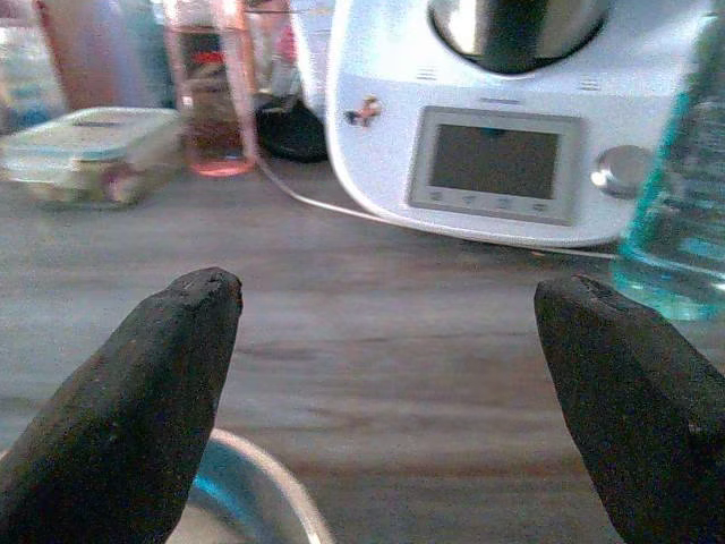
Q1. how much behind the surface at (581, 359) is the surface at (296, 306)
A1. Approximately 0.201 m.

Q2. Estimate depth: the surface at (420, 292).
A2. Approximately 0.298 m.

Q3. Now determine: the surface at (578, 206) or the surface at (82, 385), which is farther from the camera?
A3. The surface at (578, 206).

